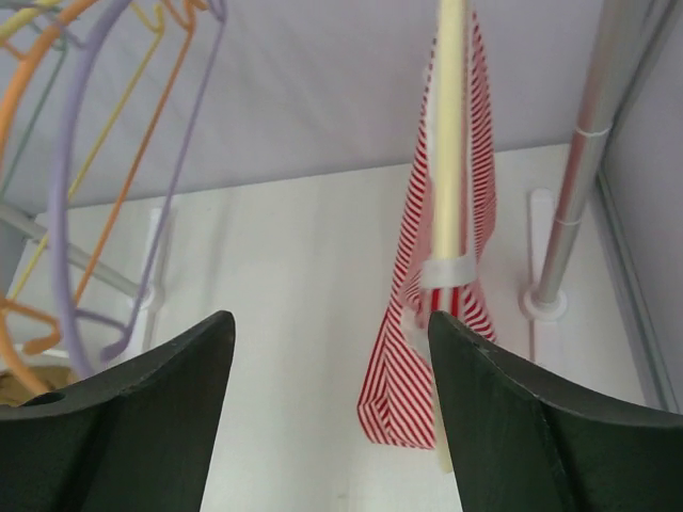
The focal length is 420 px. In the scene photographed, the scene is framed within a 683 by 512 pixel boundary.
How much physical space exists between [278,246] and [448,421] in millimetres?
639

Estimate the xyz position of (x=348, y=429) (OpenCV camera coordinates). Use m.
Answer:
(0.010, 0.238, 0.583)

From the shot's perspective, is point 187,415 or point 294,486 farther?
point 294,486

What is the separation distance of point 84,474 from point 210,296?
0.696 m

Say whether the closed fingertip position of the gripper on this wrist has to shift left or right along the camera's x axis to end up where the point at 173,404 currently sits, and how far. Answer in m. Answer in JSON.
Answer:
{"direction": "left", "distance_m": 0.033}

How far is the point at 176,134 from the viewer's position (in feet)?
2.329

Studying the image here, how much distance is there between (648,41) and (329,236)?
19.96 inches

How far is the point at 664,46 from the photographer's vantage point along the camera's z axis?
498mm

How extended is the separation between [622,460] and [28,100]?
84.1cm

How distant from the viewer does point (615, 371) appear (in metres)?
0.536

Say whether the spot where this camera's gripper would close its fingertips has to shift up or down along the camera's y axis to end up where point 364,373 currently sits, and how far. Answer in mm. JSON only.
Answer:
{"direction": "down", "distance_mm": 147}

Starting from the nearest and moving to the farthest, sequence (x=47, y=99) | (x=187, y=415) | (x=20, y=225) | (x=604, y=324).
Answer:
(x=187, y=415) < (x=20, y=225) < (x=604, y=324) < (x=47, y=99)

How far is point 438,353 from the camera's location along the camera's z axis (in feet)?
0.441

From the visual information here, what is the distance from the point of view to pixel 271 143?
2.371 ft

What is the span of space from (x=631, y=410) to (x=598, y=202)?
68.9 centimetres

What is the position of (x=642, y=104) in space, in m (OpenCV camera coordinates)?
(0.404, -0.208, 0.553)

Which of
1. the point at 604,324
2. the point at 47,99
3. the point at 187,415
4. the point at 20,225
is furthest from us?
the point at 47,99

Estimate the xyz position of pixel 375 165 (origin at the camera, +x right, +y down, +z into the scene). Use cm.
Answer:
(6.2, -17.2, 76.9)

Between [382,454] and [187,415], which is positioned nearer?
[187,415]

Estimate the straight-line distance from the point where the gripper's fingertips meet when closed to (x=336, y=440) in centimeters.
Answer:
49.0

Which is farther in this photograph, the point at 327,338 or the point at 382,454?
the point at 327,338

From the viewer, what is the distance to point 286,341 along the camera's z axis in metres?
0.660

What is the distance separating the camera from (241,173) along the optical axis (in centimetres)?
79.5

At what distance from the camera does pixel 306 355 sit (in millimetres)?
643

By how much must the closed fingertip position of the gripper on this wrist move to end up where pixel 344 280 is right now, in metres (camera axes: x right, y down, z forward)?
(0.008, 0.013, 0.534)

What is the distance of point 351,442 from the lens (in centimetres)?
57.5

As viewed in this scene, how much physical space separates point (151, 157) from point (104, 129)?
0.286ft
